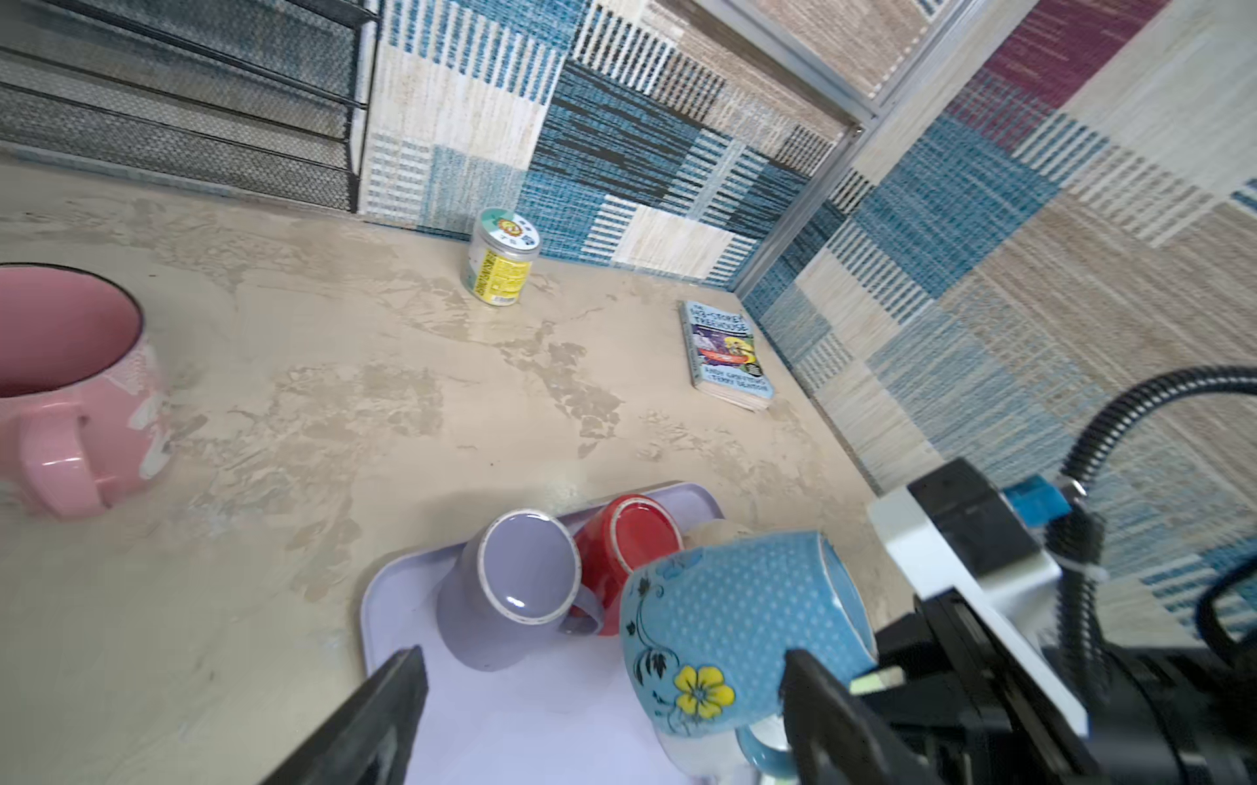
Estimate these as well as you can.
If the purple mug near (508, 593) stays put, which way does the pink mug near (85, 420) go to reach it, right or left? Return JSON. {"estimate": "right"}
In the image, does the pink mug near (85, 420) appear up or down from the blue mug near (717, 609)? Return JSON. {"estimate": "up"}
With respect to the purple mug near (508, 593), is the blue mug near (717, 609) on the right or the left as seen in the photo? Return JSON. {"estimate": "right"}
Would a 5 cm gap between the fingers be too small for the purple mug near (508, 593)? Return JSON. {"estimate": true}
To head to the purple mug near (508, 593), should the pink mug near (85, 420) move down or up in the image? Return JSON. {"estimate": "down"}
